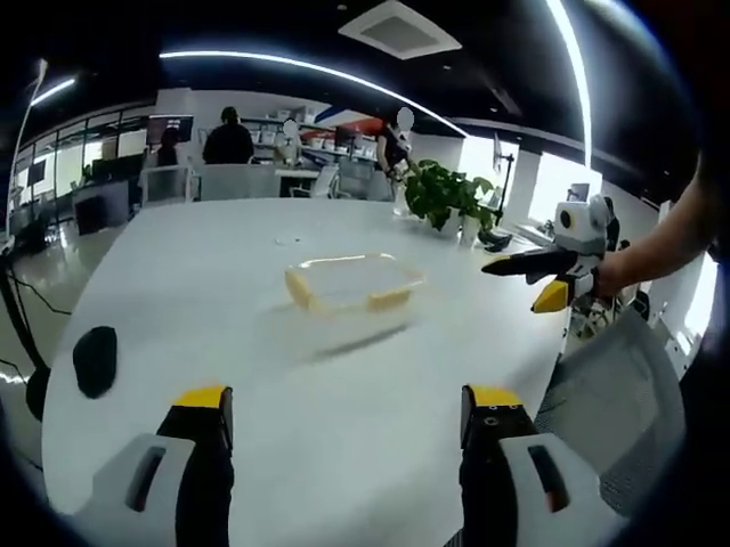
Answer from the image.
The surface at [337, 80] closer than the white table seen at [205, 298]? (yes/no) No.
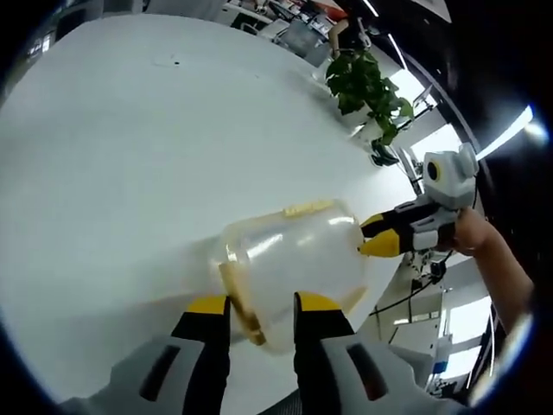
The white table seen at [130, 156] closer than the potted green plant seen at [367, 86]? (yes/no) Yes.
